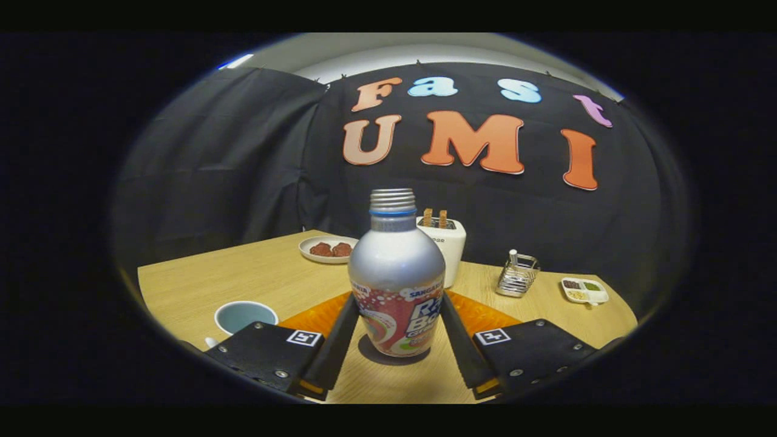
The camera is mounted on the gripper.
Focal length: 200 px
Operator: To swap the places of the bottle at (397,276) and the cup, which way in the image must the bottle at (397,276) move, right or left?
Robot: Left
Operator: A horizontal scan of the image sees the bottle at (397,276) before the cup. At which edge, right or left, does the scan finish?
Robot: Left
Operator: If a fog effect that thickens with distance were added to this image, which of the toaster or the bottle at (397,276) would stay more clearly visible?
Robot: The bottle
Operator: Using a camera frame where z increases straight out from the lens, is the z value of the bottle at (397,276) smaller than that of the cup?
Robot: Yes
Operator: A robot must reject the incorrect claim about distance to the camera. Which does it reject: the toaster is nearer or the cup is nearer?
Robot: The toaster is nearer
